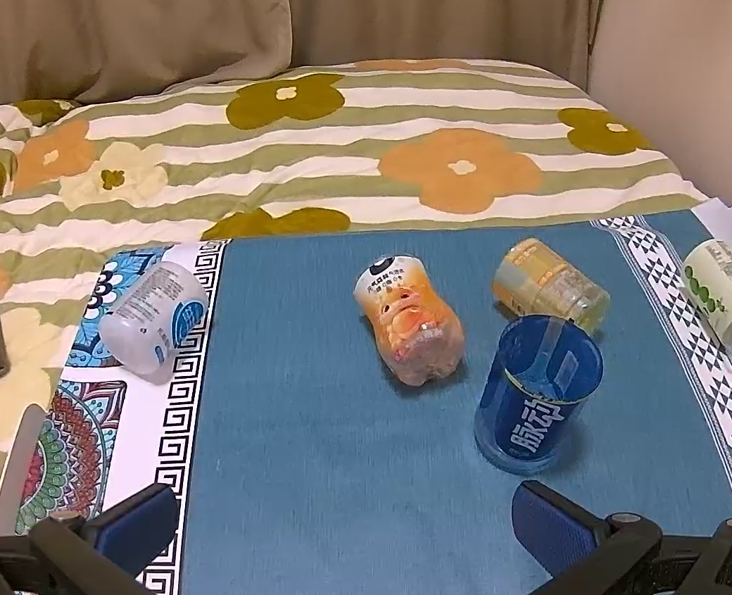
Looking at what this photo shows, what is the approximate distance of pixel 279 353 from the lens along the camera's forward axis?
1.387 feet

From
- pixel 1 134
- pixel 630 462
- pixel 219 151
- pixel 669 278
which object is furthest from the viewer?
pixel 1 134

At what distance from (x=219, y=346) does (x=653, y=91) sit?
3.982 ft

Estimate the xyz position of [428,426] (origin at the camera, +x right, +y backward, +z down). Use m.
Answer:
(0.045, -0.368, 0.091)

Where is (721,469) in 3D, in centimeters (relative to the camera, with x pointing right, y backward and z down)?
(27.8, -32.4, 12.1)

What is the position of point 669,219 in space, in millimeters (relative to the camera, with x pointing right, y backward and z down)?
(353, -541, -102)

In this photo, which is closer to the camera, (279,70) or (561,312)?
(561,312)

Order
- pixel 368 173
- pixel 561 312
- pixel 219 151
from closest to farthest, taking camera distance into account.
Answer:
1. pixel 561 312
2. pixel 368 173
3. pixel 219 151

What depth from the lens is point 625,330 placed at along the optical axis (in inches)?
16.79

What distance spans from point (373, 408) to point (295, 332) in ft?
0.326

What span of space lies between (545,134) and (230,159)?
2.114 ft

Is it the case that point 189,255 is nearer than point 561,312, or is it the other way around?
point 561,312

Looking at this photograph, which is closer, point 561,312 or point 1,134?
point 561,312

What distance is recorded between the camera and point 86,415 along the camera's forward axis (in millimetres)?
377

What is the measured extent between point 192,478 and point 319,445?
0.094 metres

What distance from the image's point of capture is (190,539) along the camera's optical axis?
12.17 inches

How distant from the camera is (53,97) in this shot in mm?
1367

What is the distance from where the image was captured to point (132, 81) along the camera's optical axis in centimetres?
135.5

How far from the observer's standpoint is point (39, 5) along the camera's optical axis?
1125 mm

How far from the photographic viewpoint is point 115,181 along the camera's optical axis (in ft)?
3.318

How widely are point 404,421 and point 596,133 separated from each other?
91.5 centimetres

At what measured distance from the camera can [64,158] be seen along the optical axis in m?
1.089

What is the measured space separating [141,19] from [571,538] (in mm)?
1526
